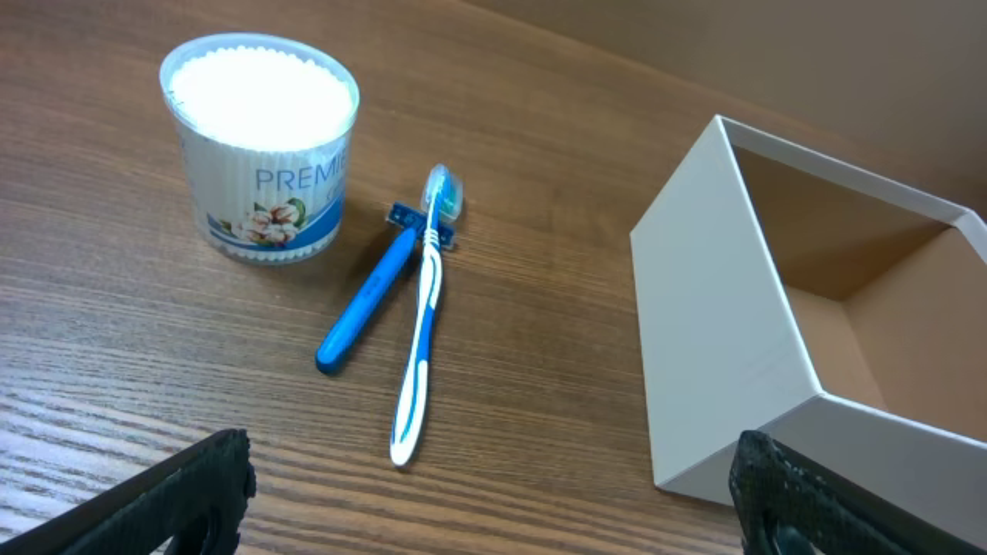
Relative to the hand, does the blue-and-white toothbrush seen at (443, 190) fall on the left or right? left
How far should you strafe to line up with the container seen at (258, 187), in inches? 4.0 in to the left
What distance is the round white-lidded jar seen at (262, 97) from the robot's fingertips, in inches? 7.7 in
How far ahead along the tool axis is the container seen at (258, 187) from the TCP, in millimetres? 141 mm
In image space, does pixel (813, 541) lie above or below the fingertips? below
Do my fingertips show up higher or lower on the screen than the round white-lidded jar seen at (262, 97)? lower
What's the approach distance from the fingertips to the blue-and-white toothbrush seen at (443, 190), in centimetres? 22.8 cm
